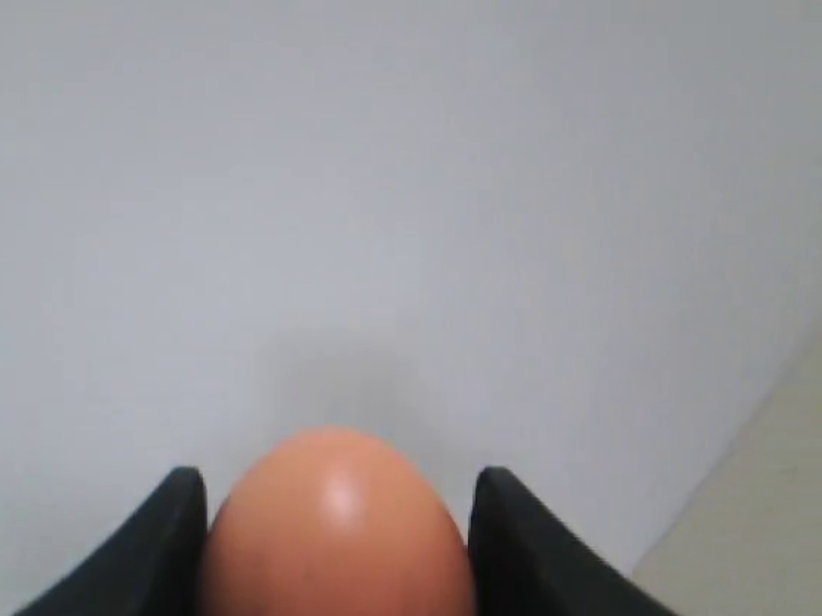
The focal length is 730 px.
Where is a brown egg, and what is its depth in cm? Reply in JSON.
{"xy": [336, 598], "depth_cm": 9.4}
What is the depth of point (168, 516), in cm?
9.5
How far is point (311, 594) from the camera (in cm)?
9.5
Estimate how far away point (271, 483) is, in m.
0.106
